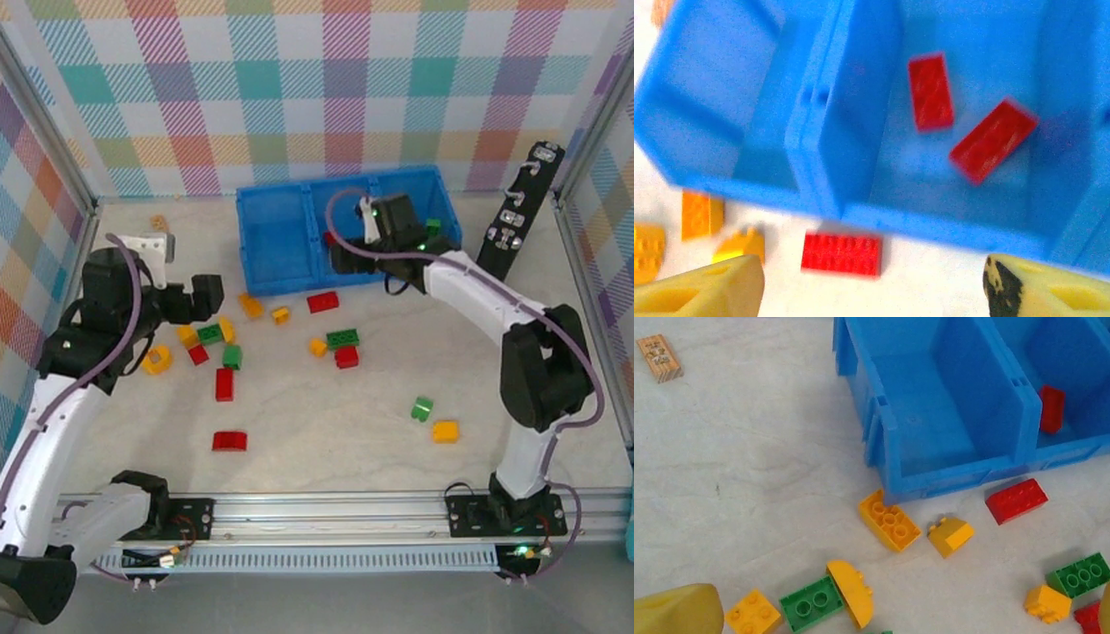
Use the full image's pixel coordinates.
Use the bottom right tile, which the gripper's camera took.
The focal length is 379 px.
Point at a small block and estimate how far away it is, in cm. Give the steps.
Pixel: (659, 358)
Edge pixels: (648, 363), (672, 350)
Size in the image = √((672 − 648)² + (363 − 350)²) = 27 px
Physical size ≈ 3.0 cm
Distance from the camera = focal length × physical size ÷ size in the image = 379 × 3.0 ÷ 27 = 42.1 cm
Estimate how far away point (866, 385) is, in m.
0.375
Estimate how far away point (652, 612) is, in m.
0.074
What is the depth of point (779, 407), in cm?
44.4
